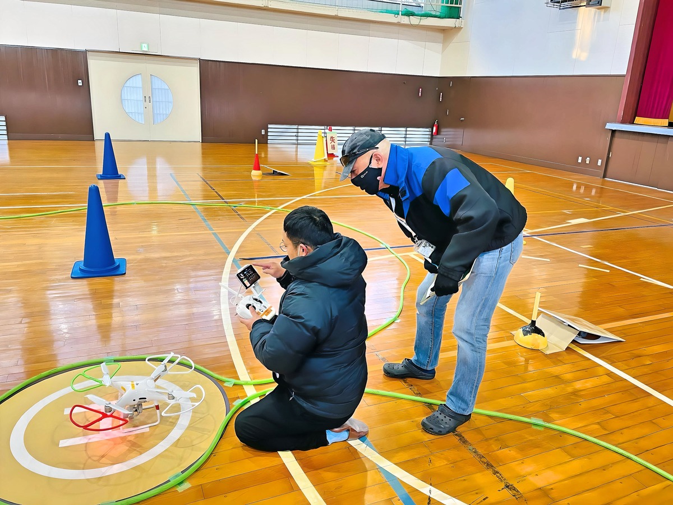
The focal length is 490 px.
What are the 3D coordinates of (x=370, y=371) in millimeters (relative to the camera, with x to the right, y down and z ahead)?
(222, 767, 3125)

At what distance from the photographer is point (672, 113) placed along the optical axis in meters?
10.2

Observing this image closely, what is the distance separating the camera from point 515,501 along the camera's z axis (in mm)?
2150

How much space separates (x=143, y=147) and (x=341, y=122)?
6742 mm

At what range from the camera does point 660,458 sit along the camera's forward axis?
97.3 inches

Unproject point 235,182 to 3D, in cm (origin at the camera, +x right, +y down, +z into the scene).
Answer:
(-190, -131, 912)

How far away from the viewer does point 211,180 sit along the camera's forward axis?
9.20m

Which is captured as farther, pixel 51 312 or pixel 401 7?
pixel 401 7

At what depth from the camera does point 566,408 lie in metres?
2.87

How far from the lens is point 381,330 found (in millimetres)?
3717

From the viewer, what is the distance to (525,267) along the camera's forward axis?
532 cm

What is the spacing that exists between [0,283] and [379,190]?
3.60m

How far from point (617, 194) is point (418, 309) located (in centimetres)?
888

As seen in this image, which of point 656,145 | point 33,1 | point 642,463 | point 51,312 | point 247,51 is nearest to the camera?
point 642,463

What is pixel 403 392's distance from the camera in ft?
9.63

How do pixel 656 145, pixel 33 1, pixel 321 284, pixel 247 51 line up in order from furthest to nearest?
pixel 247 51
pixel 33 1
pixel 656 145
pixel 321 284

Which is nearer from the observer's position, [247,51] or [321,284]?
[321,284]

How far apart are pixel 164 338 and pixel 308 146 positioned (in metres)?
13.8

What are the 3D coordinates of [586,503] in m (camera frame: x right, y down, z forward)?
(1.11, 1.12, 2.16)

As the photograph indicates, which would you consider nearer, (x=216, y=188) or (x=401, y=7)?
(x=216, y=188)

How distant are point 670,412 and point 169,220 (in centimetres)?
555

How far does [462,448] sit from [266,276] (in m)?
2.70

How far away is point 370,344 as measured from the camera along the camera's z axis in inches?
138
